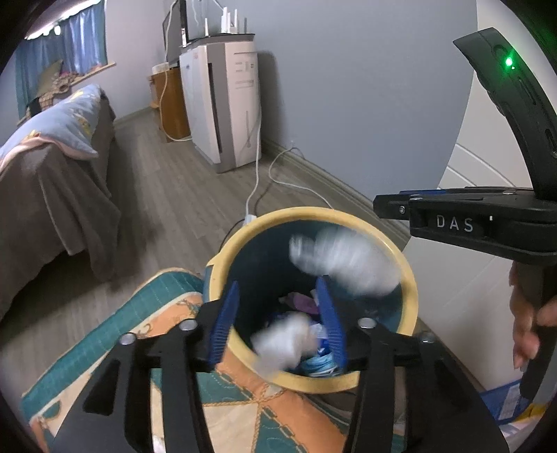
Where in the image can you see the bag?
(344, 261)

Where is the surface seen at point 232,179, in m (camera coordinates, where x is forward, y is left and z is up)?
(0.878, 0.197, 0.213)

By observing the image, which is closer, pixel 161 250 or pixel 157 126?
pixel 161 250

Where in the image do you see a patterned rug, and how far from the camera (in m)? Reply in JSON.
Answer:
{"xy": [167, 313], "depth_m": 0.232}

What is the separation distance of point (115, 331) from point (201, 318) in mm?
239

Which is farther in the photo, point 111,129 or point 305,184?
point 111,129

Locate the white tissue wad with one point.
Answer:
[285,343]

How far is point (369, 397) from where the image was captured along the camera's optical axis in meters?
0.042

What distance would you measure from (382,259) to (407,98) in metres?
0.411

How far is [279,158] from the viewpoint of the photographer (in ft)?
3.119

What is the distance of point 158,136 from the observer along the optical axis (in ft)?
4.488

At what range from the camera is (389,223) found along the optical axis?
61.1 centimetres

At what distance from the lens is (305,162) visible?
2.729 ft

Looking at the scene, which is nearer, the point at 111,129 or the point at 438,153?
the point at 438,153

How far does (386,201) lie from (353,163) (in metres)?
0.560

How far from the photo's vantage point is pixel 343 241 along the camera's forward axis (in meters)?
0.338

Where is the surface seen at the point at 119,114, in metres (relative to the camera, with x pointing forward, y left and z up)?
(1.965, 2.147, 1.559)

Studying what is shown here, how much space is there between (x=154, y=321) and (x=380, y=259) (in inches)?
12.92

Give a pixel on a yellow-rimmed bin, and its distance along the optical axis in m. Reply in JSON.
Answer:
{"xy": [313, 213], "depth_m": 0.332}

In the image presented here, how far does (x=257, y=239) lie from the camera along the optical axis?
1.017ft

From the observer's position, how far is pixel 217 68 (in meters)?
0.596
